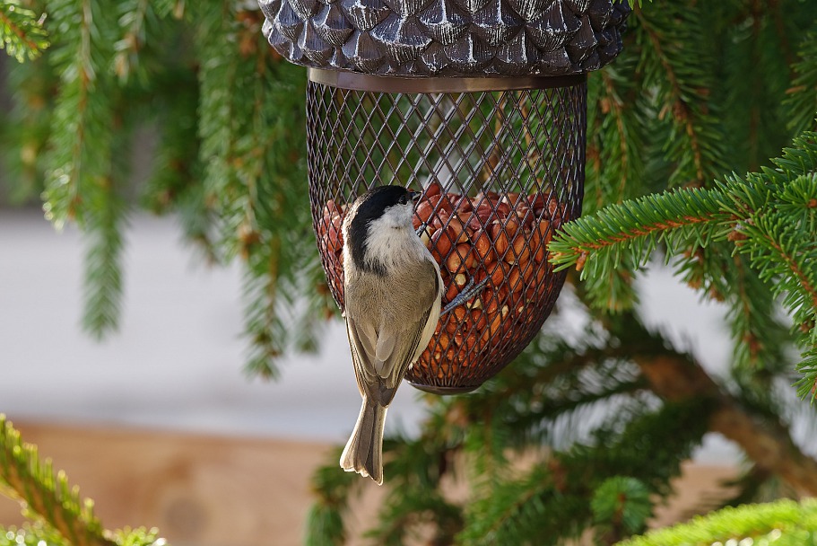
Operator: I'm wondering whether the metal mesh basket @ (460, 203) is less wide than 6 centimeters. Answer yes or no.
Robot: no
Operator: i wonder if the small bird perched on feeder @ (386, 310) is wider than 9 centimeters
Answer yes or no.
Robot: no
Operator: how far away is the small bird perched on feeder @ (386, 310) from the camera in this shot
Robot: It's about 60.1 centimeters away.
